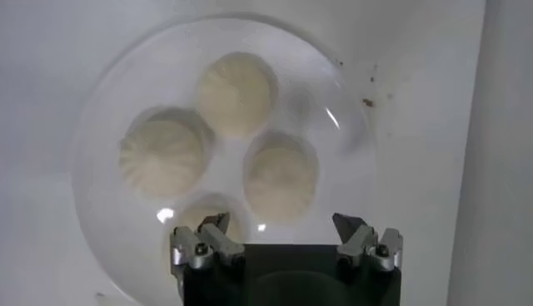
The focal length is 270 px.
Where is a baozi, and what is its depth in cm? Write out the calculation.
Location: (236, 81)
Edges: (209, 123), (267, 65)
Span in pixels = √((267 − 209)² + (123 − 65)²) = 82 px
Actual span ≈ 9.0 cm
Depth = focal length × actual span ÷ span in pixels = 270 × 9.0 ÷ 82 = 29.6 cm
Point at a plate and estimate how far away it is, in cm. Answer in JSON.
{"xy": [108, 100], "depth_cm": 26.6}
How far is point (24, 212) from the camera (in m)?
0.268
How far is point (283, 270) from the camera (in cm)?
14.4
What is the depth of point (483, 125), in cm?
35.4
